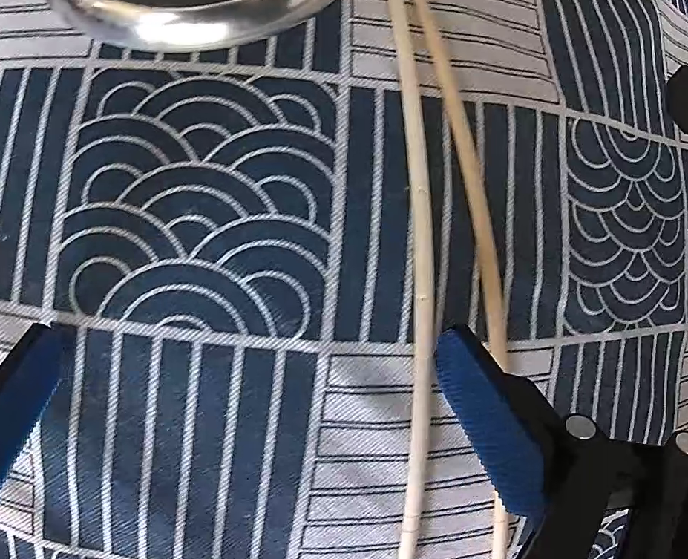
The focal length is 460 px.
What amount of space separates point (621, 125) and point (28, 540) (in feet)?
0.781

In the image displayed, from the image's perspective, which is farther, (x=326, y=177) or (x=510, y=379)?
(x=326, y=177)

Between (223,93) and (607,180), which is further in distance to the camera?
(607,180)

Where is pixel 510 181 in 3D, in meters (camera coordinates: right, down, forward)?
(0.051, -0.027, 0.128)

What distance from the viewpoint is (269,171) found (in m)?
0.115

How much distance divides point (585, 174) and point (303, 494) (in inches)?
5.05

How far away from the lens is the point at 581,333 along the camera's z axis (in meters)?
0.133

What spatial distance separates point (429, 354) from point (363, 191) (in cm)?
4.7

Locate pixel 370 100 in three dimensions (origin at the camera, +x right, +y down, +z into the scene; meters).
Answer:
(0.009, -0.049, 0.121)

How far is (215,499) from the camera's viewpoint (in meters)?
0.110

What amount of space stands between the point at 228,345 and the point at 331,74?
7.9cm

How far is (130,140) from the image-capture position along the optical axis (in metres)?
0.108

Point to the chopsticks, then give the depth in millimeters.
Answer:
(421,237), 119 millimeters

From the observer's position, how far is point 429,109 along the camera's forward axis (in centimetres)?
12.4

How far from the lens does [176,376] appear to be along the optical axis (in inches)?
4.28

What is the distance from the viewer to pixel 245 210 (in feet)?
0.371

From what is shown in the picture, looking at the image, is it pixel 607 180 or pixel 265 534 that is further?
pixel 607 180

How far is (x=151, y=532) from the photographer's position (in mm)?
106

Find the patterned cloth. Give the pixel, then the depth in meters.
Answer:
[202, 193], 0.111 meters
